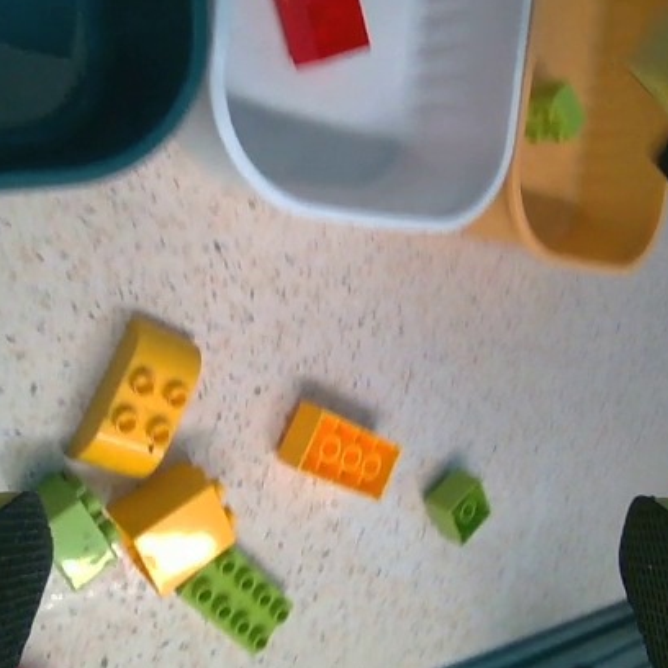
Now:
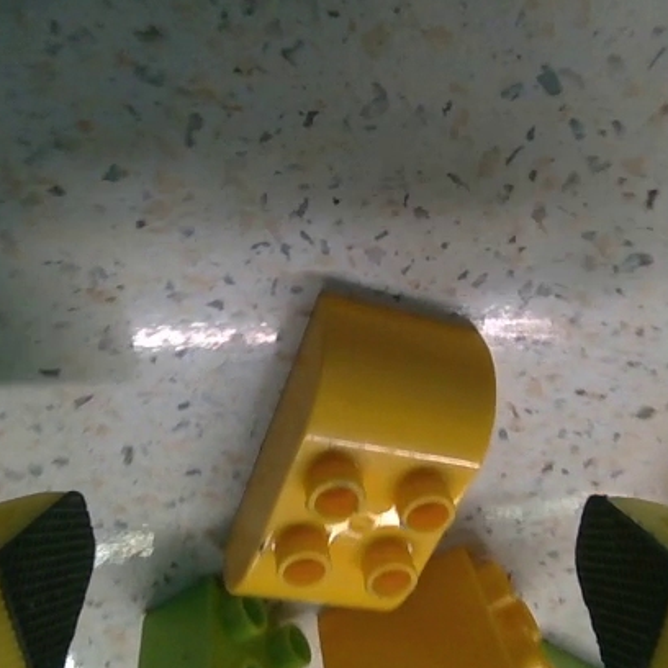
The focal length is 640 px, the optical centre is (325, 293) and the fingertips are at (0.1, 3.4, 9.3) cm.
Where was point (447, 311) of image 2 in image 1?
[181, 331]
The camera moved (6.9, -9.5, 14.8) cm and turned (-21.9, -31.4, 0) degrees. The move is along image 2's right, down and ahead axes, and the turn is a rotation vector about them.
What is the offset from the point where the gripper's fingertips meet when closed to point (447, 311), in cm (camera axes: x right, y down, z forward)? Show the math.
In image 1: (181, 331)
Lens distortion: small
Corrected for the turn = (181, 331) rotated by (21.9, 31.4, 0) degrees = (549, 69)
Disparity in y = 69 - 311 = -242 px
Pixels from centre = 69 - 293 = -224 px
Depth = (focal length × move down - pixels from centre × move ahead) / disparity = (640 × (-9.5) - (-224) × 14.8) / (-242) = (-6080 - (-3315.2)) / (-242) = -2764.8 / (-242) = 11.4 cm
Right of the camera = (x - centre x) × depth / focal length = (447 - 325) × 11.4 / 640 = 2.2 cm
Down from the camera = (y - centre y) × depth / focal length = (311 - 293) × 11.4 / 640 = 0.3 cm
From the fingertips = (right, down, depth) - fingertips = (2.2, 0.3, 11.4) - (0.1, 3.4, 9.3) = (2.1, -3.1, 2.1) cm
Is that point where the fingertips would close? no
